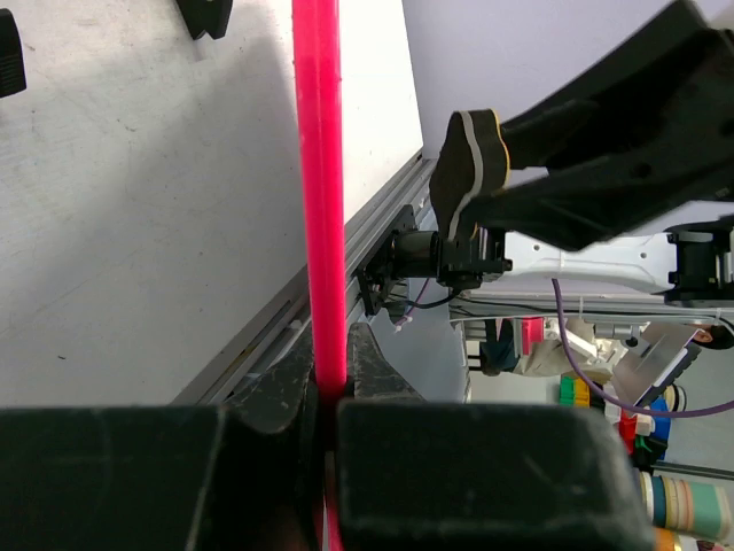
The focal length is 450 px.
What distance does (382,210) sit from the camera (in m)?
0.586

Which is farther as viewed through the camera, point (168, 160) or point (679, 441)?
point (679, 441)

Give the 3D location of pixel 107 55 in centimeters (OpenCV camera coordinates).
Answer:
(-13.4, -12.0, 23.8)

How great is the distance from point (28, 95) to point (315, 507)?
0.223 m

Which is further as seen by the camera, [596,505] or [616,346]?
[616,346]

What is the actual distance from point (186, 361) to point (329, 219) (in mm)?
249

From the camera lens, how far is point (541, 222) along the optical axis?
0.237m

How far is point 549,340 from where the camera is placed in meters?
1.736

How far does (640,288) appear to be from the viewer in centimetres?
51.3

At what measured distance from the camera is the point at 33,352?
0.206 metres

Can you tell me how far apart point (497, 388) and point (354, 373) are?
2843mm

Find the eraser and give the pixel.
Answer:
(470, 161)

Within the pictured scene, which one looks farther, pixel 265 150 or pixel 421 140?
pixel 421 140

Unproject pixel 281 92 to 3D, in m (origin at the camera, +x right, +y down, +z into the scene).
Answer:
(-0.066, -0.160, 0.384)

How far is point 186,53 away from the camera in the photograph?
0.941 feet

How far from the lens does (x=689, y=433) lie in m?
2.697

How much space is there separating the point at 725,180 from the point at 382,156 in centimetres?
43.0

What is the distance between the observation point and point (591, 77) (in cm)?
21.8
